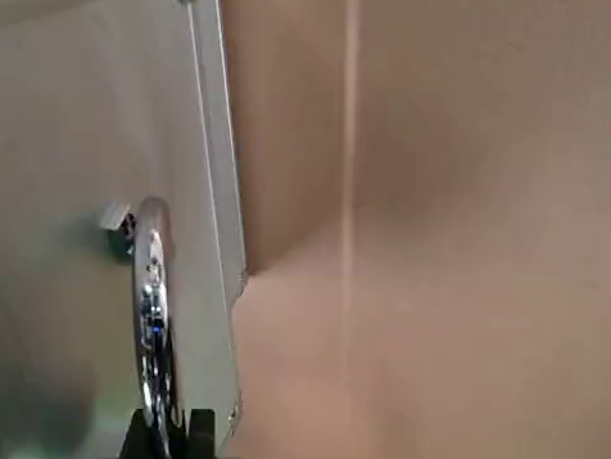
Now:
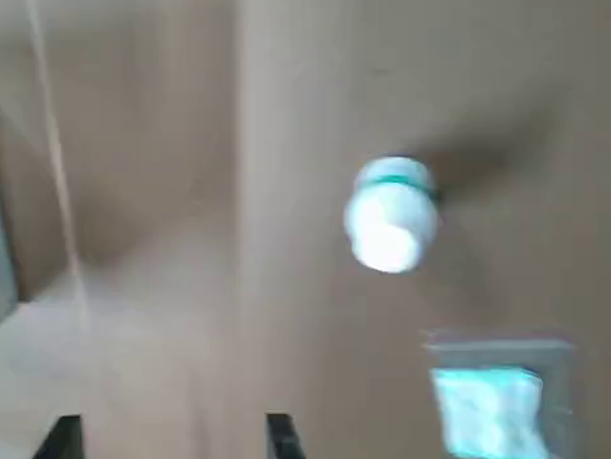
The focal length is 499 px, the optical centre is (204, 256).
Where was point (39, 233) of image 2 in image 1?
[294, 177]
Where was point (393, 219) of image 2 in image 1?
out of view
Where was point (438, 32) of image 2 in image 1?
out of view
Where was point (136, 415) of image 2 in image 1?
[403, 411]
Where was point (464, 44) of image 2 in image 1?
out of view
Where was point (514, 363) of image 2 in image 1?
out of view
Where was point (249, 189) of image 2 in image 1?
out of view
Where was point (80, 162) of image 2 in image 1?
[396, 57]
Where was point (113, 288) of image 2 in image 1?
[410, 248]
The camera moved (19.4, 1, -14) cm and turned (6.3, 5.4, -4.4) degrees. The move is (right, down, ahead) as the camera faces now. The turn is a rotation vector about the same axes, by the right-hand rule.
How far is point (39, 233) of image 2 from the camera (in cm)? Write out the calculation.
Same point in image 1: (294, 177)
Lens distortion: small
Without the rotation = (294, 177) rotated by (-6.3, -5.4, 4.4) degrees = (249, 238)
Shift in x = 249 - 39 = 210 px
Pixels from centre = 249 - 204 = 45 px
Depth = (focal length * move right - pixels from centre * move ahead) / shift = (499 * 19.4 - 45 * (-14)) / 210 = (9680.6 - (-630)) / 210 = 10310.6 / 210 = 49.1 cm
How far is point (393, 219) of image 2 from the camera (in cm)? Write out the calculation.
Same point in image 1: out of view, so can't triangulate
Depth by eye: about 26.6 cm
